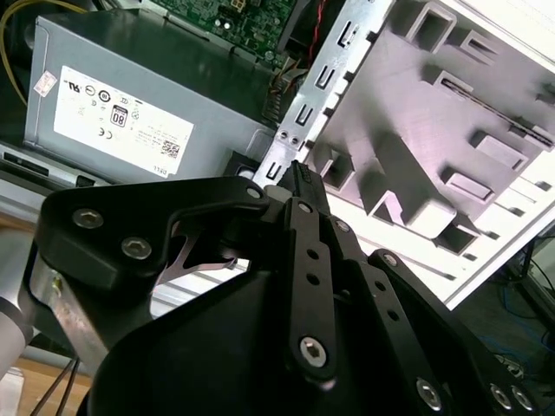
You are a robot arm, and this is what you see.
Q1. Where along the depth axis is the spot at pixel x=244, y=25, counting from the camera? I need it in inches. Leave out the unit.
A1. 11.8

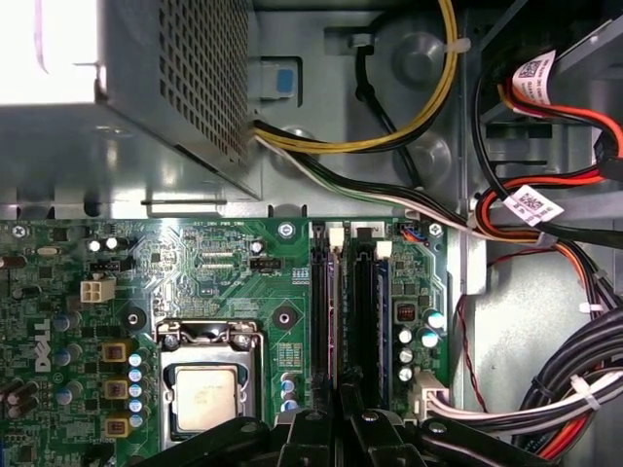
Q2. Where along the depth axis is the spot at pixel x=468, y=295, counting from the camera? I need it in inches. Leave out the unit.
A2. 7.9

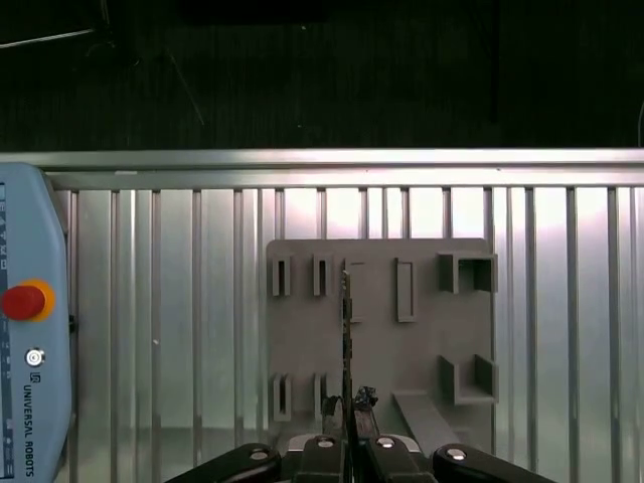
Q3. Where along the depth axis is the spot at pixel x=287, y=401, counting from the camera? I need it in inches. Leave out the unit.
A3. 13.7

